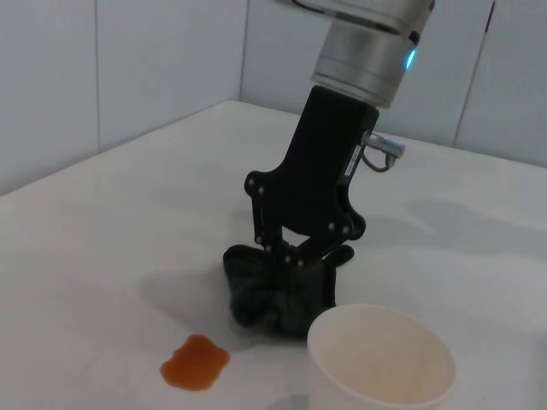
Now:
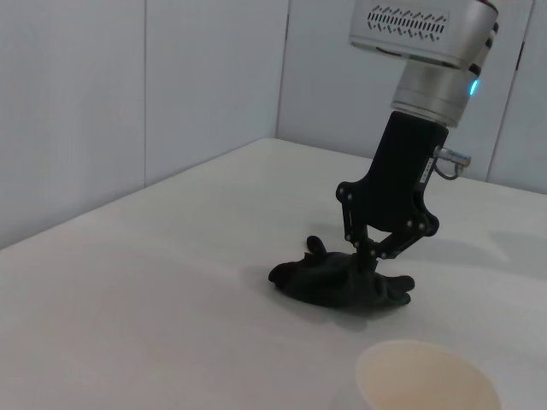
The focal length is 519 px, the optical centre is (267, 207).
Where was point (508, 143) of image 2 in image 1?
[475, 106]
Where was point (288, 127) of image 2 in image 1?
[252, 88]
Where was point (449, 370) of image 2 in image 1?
[428, 349]
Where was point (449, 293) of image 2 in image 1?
[419, 261]
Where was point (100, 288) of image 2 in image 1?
[50, 263]
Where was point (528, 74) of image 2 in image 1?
[497, 35]
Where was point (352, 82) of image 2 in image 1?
[319, 41]
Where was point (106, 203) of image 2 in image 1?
[56, 170]
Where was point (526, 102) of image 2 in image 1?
[495, 63]
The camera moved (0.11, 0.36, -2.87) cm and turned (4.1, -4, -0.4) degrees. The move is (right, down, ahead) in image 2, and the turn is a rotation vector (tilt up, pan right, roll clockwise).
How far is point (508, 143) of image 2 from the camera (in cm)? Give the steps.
Same point in image 1: (475, 106)
Lens distortion: small
Without the rotation = (475, 106) rotated by (-4.1, 4, 0.4) degrees = (516, 143)
Parallax in x = 516 - 508 = 8 px, too small to triangulate
Depth by eye ≈ 85.1 cm
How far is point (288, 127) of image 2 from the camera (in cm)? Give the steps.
Same point in image 1: (252, 88)
Lens distortion: small
Without the rotation = (252, 88) rotated by (-4.1, 4, 0.4) degrees = (289, 127)
Parallax in x = 289 - 288 = 1 px, too small to triangulate
Depth by eye ≈ 101.5 cm
